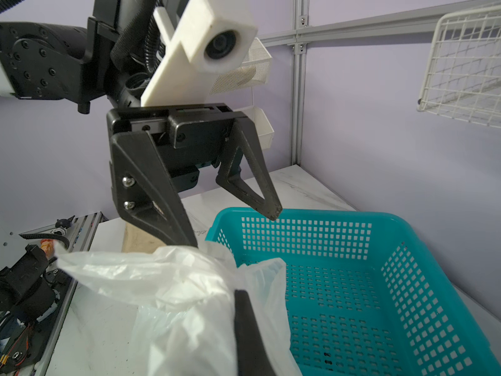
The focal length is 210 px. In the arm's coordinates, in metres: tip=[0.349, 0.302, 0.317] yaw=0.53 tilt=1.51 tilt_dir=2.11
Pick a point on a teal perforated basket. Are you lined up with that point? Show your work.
Teal perforated basket: at (357, 277)
Spot straight below the gripper: (228, 302)
Offset right in the picture ≈ 0.221 m
Offset up in the picture ≈ 0.207 m
Picture right, in the arm's axes = (cos(yaw), sin(yaw)) = (cos(0.53), sin(0.53)) = (0.863, 0.506)
Picture up, in the arm's axes = (-sin(yaw), cos(yaw)) = (-0.506, 0.863)
Move = offset right * picture right + offset up * picture up = 0.221 * (0.863, 0.506) + 0.207 * (-0.506, 0.863) = (0.086, 0.290) m
Goal = tip + move = (0.349, 0.302) + (0.086, 0.290) = (0.435, 0.592) m
Length of the move = sqrt(0.086^2 + 0.290^2) = 0.302 m
Lined up (within 0.02 m)? 0.302 >= 0.02, so no
